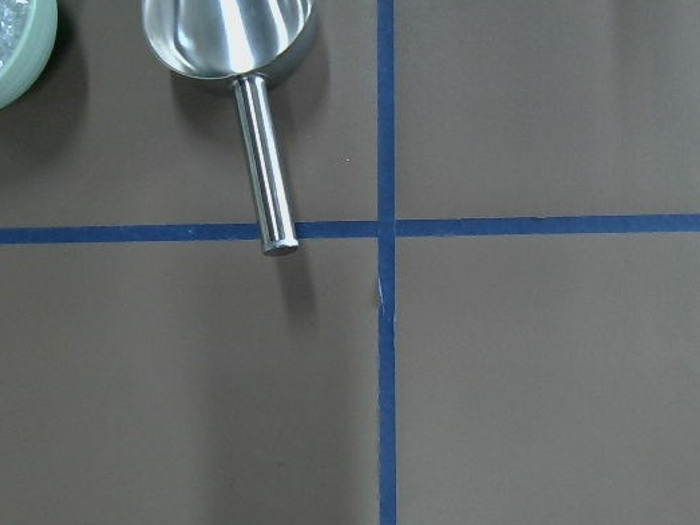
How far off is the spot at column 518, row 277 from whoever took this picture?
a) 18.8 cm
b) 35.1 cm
b
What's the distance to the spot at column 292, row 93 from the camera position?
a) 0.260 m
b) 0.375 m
b
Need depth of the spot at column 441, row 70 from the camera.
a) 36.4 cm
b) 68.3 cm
a
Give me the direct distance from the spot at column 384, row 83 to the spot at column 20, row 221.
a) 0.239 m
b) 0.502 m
a
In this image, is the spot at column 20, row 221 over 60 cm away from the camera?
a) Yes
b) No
b
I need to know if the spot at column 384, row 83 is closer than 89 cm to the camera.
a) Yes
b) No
a
